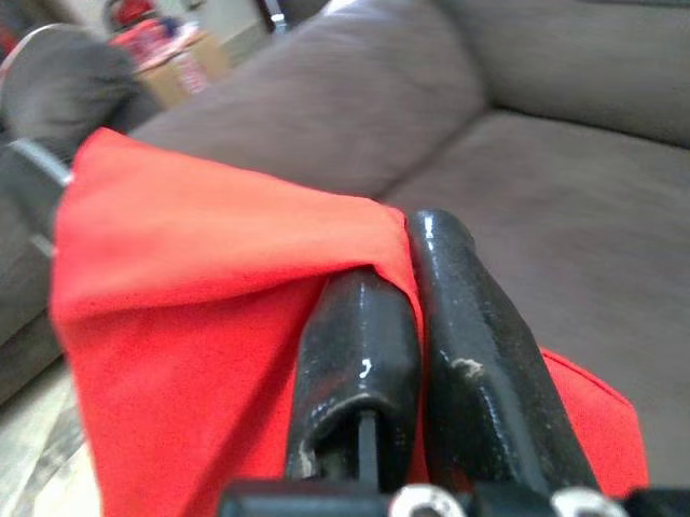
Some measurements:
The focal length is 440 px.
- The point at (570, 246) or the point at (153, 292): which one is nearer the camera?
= point at (153, 292)
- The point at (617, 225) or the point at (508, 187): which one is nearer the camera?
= point at (617, 225)
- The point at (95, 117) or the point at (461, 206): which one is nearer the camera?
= point at (461, 206)
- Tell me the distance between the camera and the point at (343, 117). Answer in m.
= 0.507
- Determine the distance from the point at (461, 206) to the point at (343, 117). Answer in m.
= 0.172
